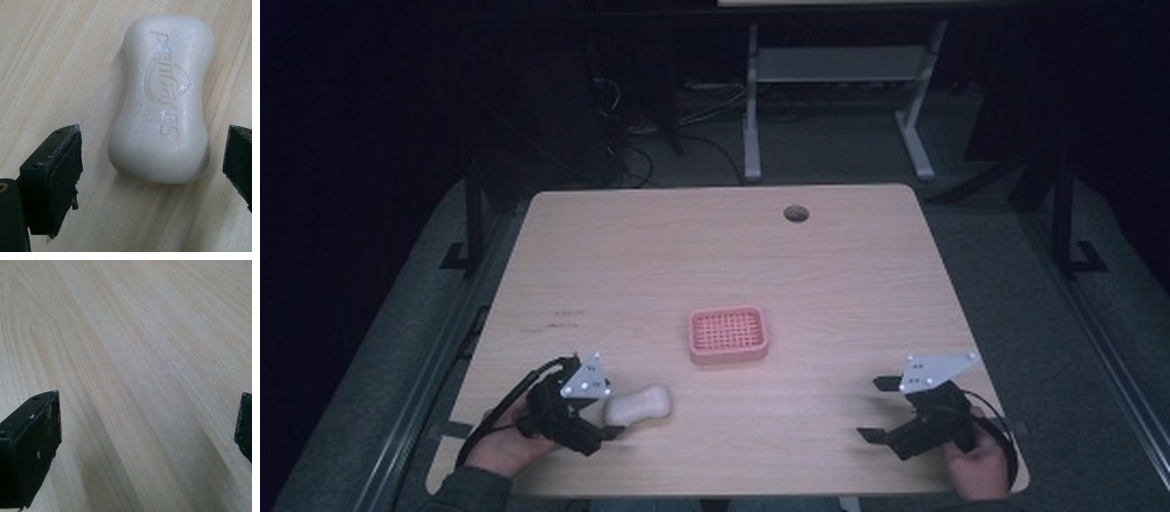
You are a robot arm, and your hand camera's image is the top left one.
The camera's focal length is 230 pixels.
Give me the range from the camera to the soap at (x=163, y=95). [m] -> 0.110 metres
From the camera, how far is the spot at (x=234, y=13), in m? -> 0.147 metres
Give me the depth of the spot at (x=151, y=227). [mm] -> 127 millimetres
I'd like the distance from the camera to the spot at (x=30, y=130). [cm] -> 15.1 centimetres
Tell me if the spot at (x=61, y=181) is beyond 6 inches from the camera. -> nope
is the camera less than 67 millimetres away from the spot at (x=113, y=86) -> nope
